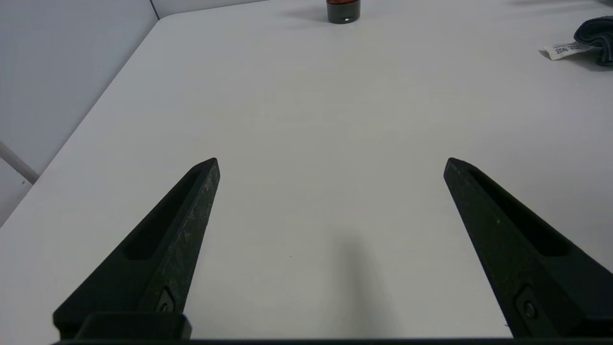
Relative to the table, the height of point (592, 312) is 4.0 inches.
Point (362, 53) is 0.0 inches above the table.
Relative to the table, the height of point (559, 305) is 3.9 inches.
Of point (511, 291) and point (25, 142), point (25, 142) is lower.
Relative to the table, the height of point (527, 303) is 3.5 inches.
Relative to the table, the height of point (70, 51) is 2.2 inches.
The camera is 6.8 inches above the table.
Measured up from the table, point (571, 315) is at 3.9 inches.
